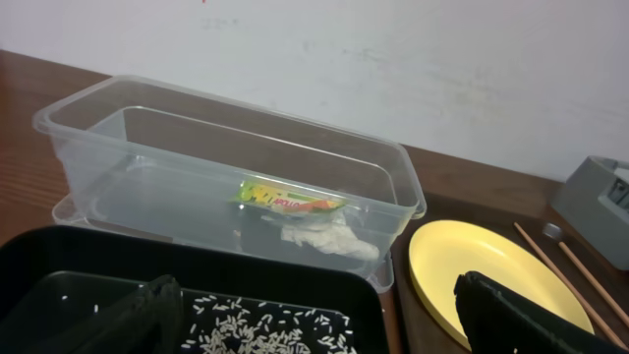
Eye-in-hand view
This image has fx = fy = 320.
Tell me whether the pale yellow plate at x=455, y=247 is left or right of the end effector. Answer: right
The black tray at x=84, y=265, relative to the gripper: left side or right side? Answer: left
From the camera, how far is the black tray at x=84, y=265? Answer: 9.7 inches
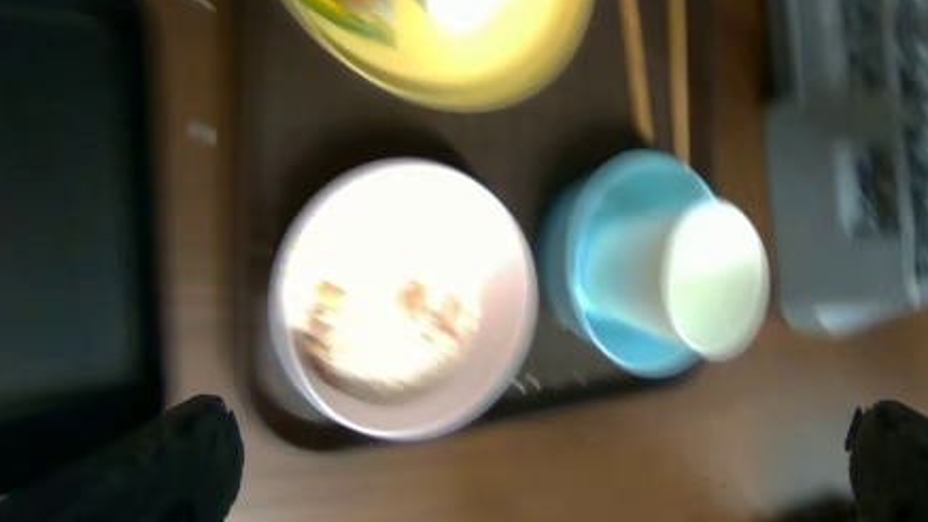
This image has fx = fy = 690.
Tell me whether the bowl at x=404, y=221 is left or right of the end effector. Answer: left
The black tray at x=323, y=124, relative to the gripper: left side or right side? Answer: left
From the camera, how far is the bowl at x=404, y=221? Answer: 13.1 inches
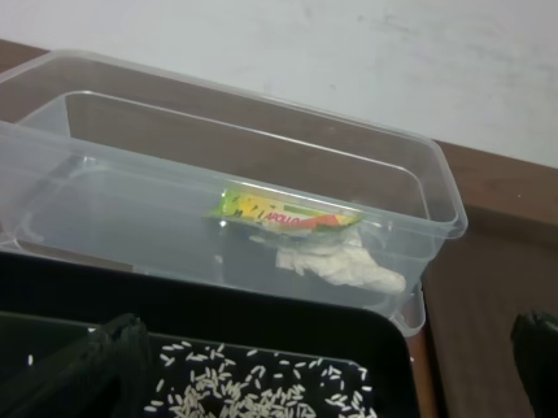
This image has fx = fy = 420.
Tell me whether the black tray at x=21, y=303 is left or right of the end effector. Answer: left
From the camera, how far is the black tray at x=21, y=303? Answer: 9.6 inches
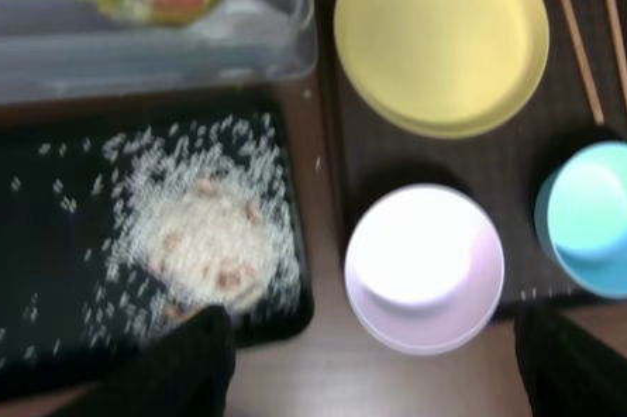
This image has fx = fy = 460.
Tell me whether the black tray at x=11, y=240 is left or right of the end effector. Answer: left
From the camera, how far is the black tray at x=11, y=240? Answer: 13.3 inches
